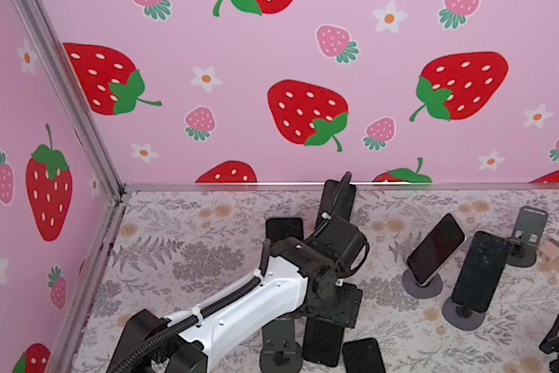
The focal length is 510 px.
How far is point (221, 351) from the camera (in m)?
0.532
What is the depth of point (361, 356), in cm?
95.2
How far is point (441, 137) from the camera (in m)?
1.167
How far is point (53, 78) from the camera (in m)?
0.992
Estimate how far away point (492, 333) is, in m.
0.986
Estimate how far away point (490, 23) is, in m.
1.392
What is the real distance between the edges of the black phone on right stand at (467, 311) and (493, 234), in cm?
15.2
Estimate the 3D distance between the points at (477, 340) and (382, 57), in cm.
58.7
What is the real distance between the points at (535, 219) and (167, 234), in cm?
79.8
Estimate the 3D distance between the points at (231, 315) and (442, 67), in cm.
73.7
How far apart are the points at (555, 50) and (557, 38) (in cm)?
2.6
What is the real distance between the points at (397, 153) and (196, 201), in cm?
49.0
